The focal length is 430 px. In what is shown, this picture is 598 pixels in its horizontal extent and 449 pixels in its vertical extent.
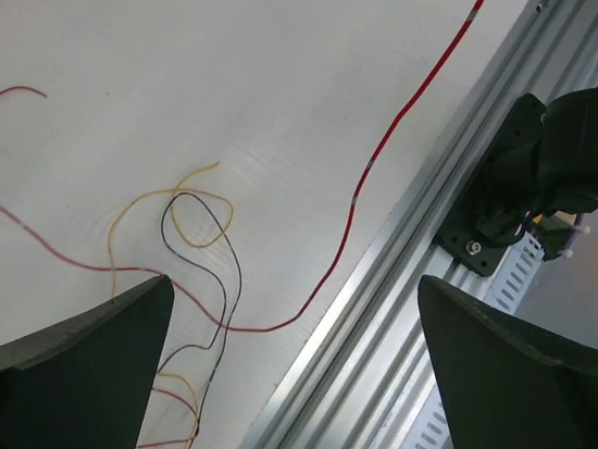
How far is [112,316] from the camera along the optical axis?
101 millimetres

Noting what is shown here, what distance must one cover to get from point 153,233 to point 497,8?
44.0 cm

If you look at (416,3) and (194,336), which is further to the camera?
(416,3)

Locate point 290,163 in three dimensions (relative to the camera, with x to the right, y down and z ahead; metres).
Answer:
(-0.011, -0.054, 0.382)

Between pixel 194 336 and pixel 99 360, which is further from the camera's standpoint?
pixel 194 336

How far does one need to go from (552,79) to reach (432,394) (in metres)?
0.373

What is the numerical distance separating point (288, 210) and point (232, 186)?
0.177 ft

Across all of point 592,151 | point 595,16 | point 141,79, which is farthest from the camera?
point 595,16

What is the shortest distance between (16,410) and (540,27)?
0.598m

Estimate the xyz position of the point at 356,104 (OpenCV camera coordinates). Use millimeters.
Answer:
(52, -114, 407)

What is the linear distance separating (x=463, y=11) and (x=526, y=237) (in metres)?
0.251

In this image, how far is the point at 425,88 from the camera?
0.432m

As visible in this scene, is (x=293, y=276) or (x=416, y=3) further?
(x=416, y=3)

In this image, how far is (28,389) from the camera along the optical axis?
0.224 feet

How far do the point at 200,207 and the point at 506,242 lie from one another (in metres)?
0.294

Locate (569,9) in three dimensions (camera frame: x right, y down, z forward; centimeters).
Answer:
(31.9, -25.4, 50.3)

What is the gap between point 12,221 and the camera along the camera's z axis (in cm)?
31.3

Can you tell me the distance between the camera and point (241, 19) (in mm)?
383

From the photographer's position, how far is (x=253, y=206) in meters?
0.368

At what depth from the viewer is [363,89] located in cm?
41.2

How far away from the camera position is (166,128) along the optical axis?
0.353 meters

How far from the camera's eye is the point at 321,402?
0.366m

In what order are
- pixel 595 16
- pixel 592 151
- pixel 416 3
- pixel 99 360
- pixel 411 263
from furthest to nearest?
pixel 595 16 → pixel 416 3 → pixel 411 263 → pixel 592 151 → pixel 99 360
